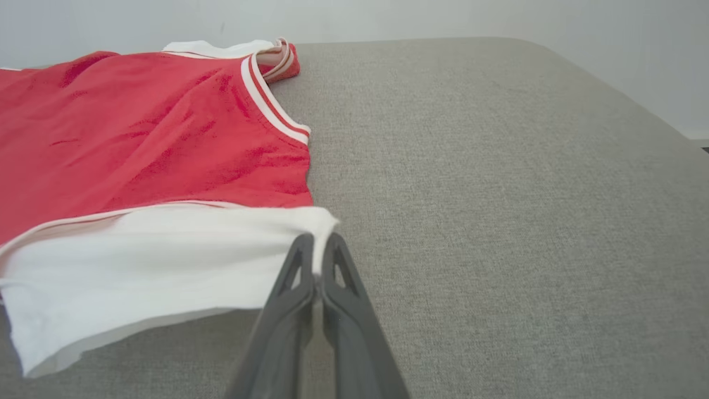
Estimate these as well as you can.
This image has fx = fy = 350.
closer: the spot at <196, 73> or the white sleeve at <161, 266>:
The white sleeve at <161, 266>
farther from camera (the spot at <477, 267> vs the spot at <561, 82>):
The spot at <561, 82>
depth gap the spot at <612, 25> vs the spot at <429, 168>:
45 centimeters
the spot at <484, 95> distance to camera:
33 centimeters
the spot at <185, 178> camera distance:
21 centimeters
